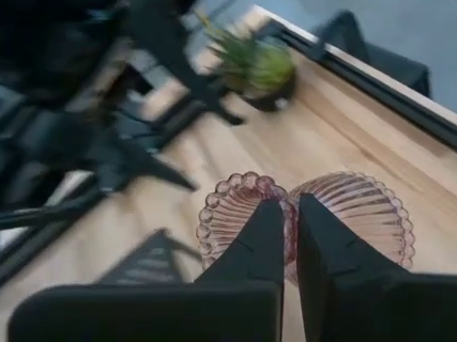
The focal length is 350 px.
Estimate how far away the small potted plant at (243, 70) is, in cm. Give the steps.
True span ≈ 8.7 cm
Opposite edges: (237, 92), (253, 37)
Span in the image = sqrt((253 - 237)^2 + (92 - 37)^2) = 57 px
Distance from the camera = focal length * true span / span in the image = 350 * 8.7 / 57 = 53.4 cm
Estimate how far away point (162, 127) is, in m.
0.659
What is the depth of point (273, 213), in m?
0.091
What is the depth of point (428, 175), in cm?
39.0
